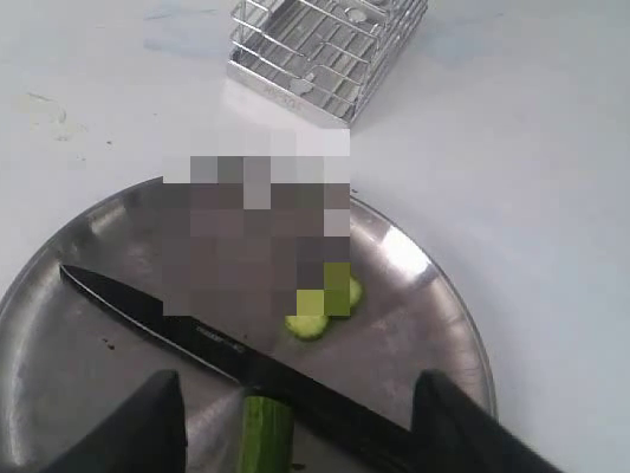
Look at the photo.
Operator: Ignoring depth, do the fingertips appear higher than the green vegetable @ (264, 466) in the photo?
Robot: yes
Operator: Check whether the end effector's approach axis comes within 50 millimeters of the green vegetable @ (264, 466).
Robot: no
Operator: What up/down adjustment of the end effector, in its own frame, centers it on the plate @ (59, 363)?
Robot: 0.08 meters down
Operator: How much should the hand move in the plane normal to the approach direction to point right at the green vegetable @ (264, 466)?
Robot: 0.01 meters left, 0.11 meters down
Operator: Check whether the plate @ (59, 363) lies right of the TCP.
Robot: no
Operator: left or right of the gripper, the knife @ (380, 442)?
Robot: right
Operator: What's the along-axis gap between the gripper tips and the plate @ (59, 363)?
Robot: 0.16 meters
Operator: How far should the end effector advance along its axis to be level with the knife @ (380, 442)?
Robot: 0.15 meters
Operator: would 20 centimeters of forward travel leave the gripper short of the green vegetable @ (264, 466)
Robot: no
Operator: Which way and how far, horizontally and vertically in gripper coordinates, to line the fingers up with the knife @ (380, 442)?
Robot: 0.04 meters right, 0.12 meters down
